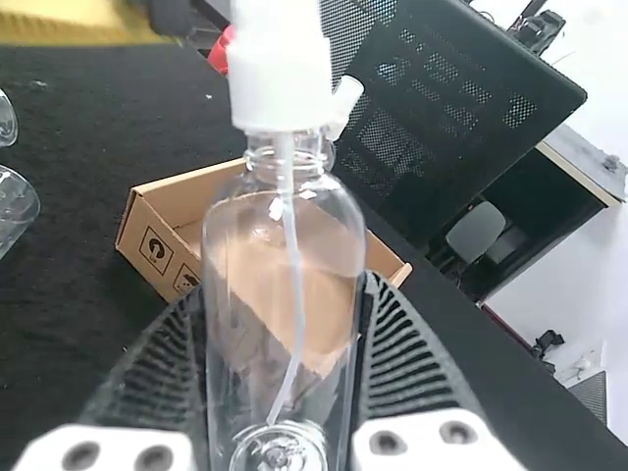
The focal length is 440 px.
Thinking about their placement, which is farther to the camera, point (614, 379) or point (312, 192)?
point (614, 379)

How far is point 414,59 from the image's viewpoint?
1.760 feet

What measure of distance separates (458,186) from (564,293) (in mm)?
1029

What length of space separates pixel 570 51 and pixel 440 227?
990 mm

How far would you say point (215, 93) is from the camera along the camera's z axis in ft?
1.629

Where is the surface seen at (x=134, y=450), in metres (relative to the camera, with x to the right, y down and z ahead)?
(-0.029, 0.037, 0.075)

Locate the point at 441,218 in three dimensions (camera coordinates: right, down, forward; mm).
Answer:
(180, -17, 608)

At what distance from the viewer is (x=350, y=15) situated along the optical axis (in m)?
0.554

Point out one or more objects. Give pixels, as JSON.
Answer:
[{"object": "clear bottle", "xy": [284, 255]}]

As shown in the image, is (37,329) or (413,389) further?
(37,329)

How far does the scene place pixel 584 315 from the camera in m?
1.334

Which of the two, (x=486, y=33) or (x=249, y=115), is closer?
(x=249, y=115)

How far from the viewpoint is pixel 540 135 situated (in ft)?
1.640

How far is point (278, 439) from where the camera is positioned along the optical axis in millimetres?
111

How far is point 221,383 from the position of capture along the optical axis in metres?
0.111

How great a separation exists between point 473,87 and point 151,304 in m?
0.430

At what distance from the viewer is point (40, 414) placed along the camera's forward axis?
205mm

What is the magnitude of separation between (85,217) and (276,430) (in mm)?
236
